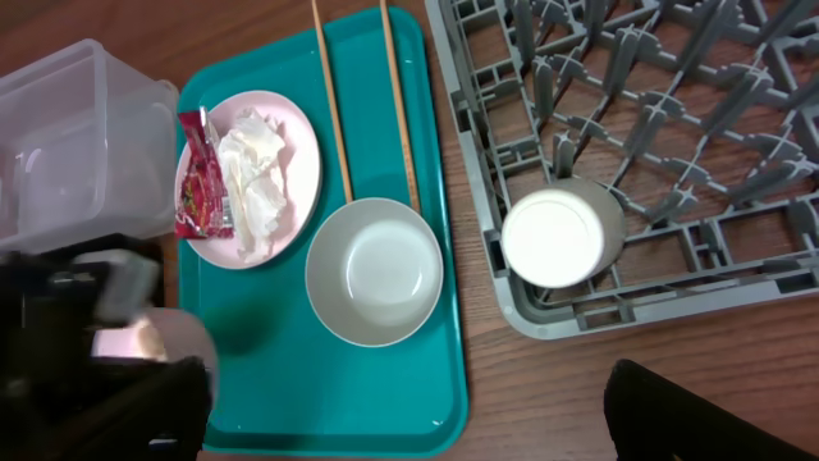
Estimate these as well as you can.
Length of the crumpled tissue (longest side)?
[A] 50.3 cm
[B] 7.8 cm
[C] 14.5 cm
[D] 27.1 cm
C
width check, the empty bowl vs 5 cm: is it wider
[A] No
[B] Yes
B
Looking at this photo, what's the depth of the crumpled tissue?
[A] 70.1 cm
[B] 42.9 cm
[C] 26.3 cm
B
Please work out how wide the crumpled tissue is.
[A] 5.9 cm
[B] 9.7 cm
A
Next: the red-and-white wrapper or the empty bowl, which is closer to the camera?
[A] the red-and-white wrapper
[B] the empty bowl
B
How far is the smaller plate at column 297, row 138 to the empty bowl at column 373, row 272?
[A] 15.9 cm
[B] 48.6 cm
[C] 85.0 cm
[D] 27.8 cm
A
